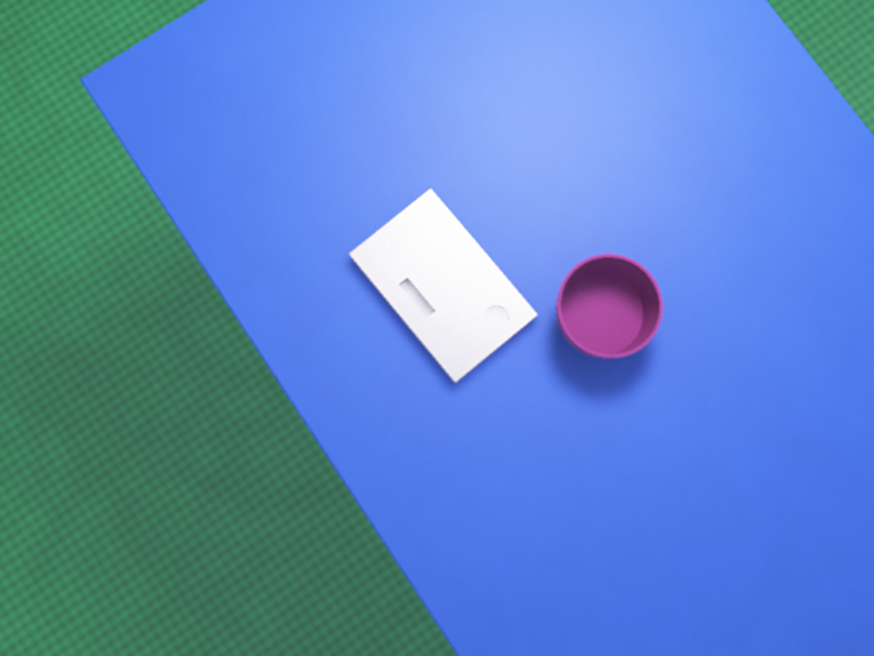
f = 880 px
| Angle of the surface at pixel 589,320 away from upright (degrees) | 90 |
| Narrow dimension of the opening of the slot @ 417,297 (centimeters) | 1.1 |
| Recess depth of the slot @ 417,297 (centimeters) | 0.8 |
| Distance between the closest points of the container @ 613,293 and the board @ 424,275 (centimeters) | 1.8 |
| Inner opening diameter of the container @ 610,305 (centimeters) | 9.1 |
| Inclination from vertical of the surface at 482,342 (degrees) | 90 |
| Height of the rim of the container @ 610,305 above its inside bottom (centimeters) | 4.4 |
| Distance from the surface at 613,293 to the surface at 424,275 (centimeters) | 18.6 |
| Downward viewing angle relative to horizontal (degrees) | 81 |
